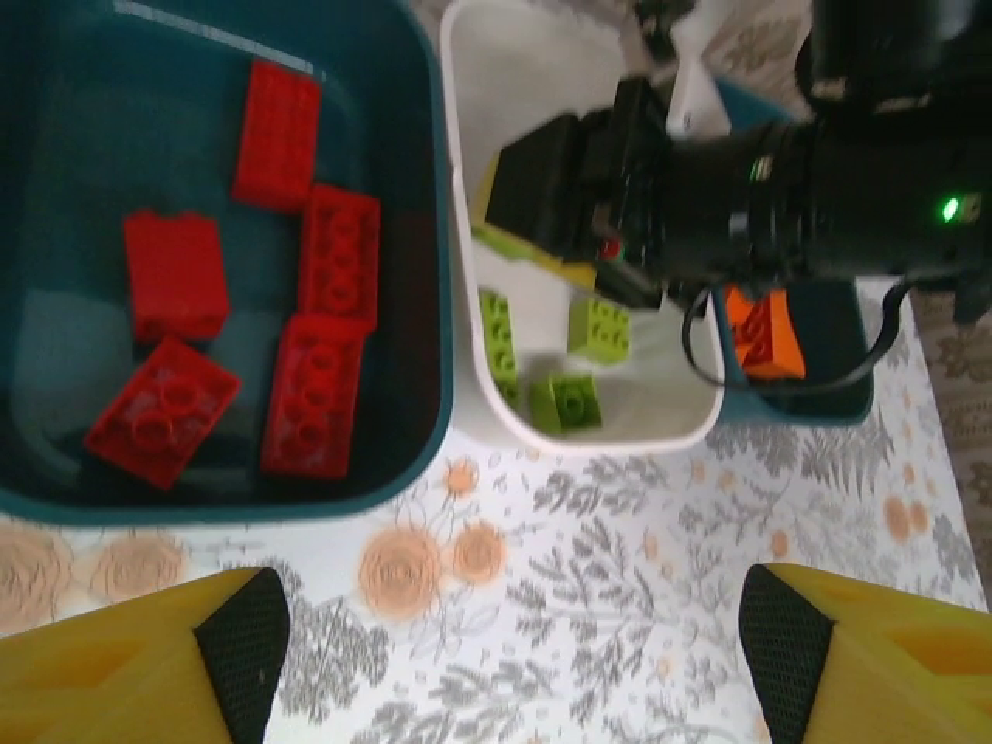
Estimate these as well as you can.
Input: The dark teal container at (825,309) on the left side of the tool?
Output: no
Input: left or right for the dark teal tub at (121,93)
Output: Left, that's it.
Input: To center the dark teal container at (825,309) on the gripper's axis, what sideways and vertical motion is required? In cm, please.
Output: You'd move 24.2 cm right and 8.3 cm down.
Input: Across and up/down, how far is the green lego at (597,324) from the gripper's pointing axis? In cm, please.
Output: The gripper should go 5.3 cm right and 5.7 cm down.
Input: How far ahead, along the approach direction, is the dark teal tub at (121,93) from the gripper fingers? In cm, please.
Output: Something like 21.6 cm.
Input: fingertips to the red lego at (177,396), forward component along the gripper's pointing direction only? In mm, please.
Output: I'd say 127 mm.
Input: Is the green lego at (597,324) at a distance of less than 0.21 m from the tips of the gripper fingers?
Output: no
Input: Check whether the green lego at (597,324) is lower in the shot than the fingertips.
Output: No.
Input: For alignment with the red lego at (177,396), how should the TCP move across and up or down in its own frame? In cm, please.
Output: Aligning the claw with the red lego at (177,396) in the end effector's frame takes 12.3 cm left and 3.3 cm down.
